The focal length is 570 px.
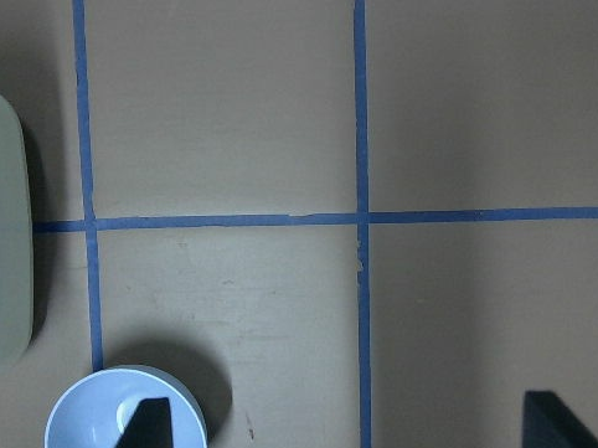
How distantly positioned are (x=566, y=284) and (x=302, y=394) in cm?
25.0

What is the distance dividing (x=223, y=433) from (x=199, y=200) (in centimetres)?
21.4

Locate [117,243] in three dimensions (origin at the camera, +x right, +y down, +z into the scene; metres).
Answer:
(-0.162, 0.018, 0.514)

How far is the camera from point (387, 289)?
0.506m

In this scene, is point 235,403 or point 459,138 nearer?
point 459,138

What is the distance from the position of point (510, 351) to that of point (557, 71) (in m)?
0.244

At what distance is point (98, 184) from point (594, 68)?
43.7cm

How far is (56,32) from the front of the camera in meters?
0.494

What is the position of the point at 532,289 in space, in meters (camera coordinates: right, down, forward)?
(0.202, 0.057, 0.499)

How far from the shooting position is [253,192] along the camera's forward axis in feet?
1.646

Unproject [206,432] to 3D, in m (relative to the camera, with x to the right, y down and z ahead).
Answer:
(-0.077, 0.173, 0.486)

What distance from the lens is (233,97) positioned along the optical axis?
0.493 m

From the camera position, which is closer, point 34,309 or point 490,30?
point 490,30

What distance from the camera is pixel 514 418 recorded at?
0.514 m

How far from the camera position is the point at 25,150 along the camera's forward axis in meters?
0.499

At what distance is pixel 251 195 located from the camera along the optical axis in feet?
1.648

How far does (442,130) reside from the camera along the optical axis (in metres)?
0.487

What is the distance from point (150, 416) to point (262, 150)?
37.7cm

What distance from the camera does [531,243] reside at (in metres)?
0.494

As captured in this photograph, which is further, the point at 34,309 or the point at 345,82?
the point at 34,309
